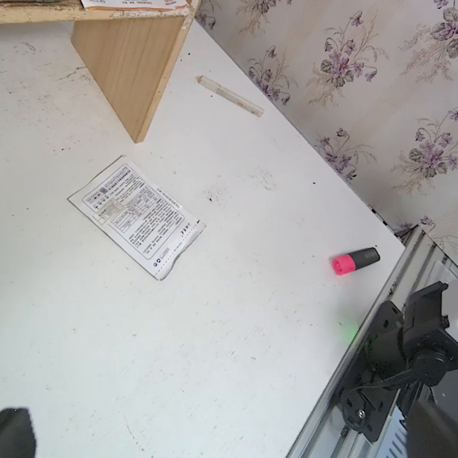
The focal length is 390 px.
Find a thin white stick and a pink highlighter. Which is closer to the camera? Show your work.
Thin white stick: at (214, 86), depth: about 71.0 cm
Pink highlighter: at (366, 256), depth: about 64.3 cm
Comparison: 64.3 < 71.0
Closer: pink highlighter
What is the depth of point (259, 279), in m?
0.541
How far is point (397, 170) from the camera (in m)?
0.775
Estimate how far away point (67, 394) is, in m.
0.373
